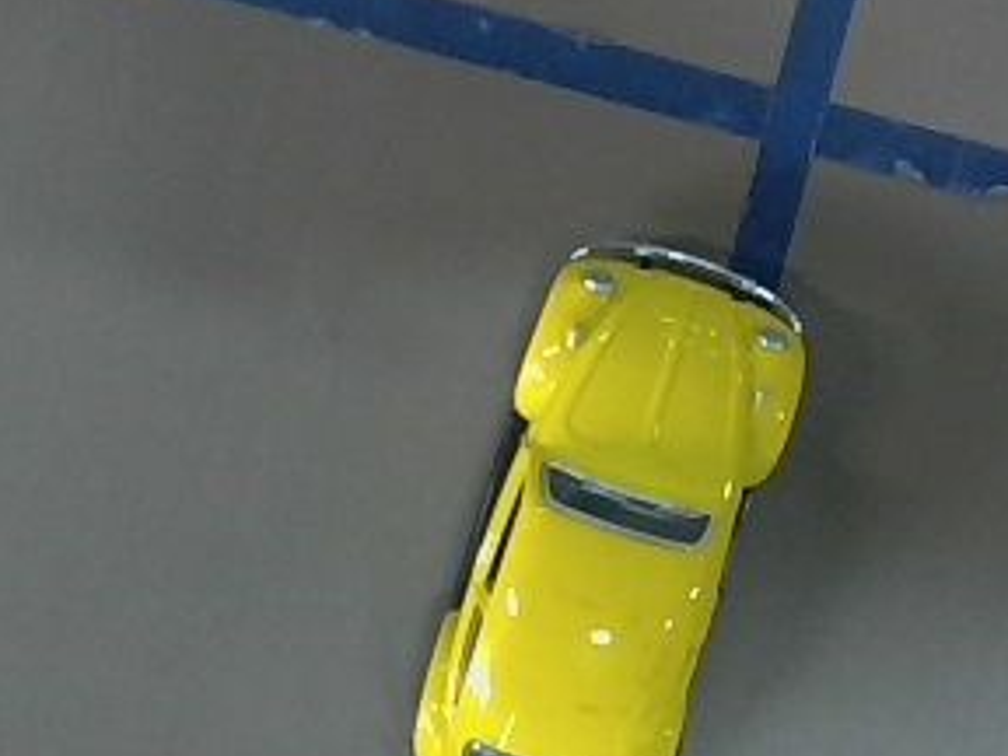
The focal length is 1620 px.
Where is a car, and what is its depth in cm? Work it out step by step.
Position in the image: (659, 383)
Endpoints: (484, 515), (720, 594)
Size in pixels = sqrt((720 - 484)^2 + (594 - 515)^2) = 249 px
Actual size: about 4.0 cm
Distance = focal length * actual size / size in pixels = 1620 * 4.0 / 249 = 26.0 cm
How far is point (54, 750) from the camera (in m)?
0.275
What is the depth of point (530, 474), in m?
0.253
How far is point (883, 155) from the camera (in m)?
0.261
